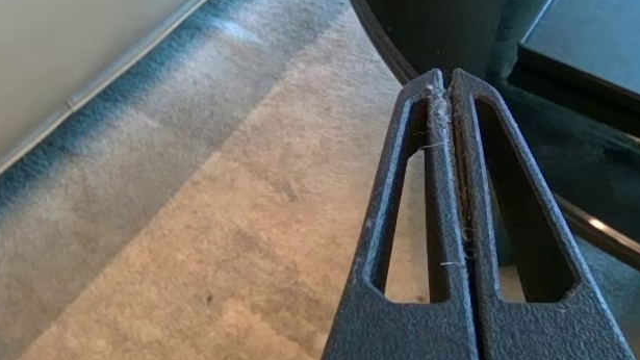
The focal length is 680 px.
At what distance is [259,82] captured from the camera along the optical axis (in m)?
1.141

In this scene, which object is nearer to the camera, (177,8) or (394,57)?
(394,57)

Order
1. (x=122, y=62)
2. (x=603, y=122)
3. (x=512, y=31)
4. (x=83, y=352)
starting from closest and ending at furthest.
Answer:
(x=603, y=122), (x=512, y=31), (x=83, y=352), (x=122, y=62)

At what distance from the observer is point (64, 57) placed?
2.851 ft

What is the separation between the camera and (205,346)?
85.0 cm

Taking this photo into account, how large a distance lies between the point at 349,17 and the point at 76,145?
50.8cm

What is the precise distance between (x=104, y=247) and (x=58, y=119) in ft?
0.588

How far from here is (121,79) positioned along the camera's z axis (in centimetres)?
115.9

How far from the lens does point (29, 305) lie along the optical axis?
898 millimetres

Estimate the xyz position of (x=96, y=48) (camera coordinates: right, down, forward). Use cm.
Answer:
(-29.0, -17.3, 91.0)

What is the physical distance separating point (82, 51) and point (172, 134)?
0.221 m

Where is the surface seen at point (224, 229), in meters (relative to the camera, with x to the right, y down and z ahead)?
(-0.129, 0.068, 0.961)

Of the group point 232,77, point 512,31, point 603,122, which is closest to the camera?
point 603,122

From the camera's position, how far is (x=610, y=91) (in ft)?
1.528

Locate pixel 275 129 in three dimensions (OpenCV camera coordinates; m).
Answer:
(-0.068, -0.079, 1.072)

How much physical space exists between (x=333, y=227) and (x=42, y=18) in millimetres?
449

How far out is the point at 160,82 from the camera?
3.786ft

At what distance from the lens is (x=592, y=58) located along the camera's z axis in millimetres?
497

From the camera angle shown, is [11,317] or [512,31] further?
[11,317]

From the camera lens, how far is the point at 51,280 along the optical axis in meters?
0.917

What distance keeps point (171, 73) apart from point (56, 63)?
31.3cm

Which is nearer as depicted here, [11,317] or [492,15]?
[492,15]

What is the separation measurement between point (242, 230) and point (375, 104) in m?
0.302
